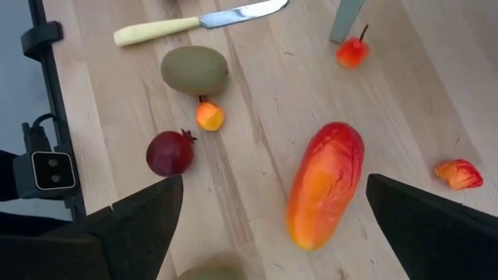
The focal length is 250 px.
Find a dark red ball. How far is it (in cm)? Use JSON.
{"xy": [169, 152], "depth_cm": 24.6}
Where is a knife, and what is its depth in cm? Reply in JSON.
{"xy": [198, 22], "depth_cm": 30.0}
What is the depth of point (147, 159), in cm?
25.2
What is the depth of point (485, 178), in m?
0.238
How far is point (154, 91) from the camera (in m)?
0.304
